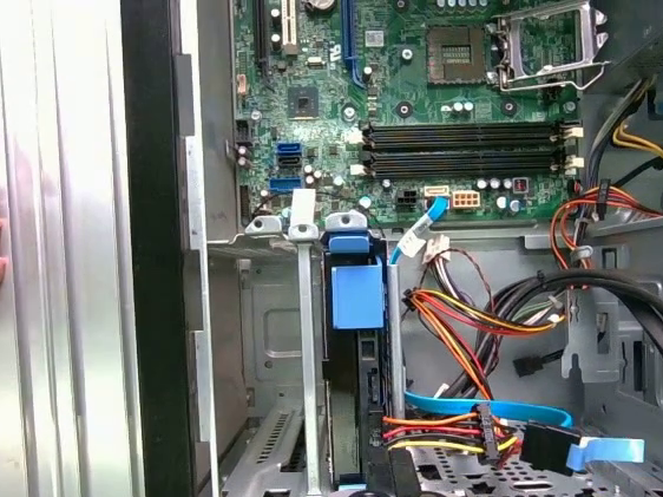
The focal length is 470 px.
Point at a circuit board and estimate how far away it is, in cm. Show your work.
Location: (304, 99)
Opposite edges: (235, 113), (576, 113)
Apparent size = 576 − 235 = 341 px
Real size ≈ 24.5 cm
Distance = focal length × real size ÷ apparent size = 470 × 24.5 ÷ 341 = 33.8 cm
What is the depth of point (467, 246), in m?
0.347
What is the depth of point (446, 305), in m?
0.283
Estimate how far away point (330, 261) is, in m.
0.197
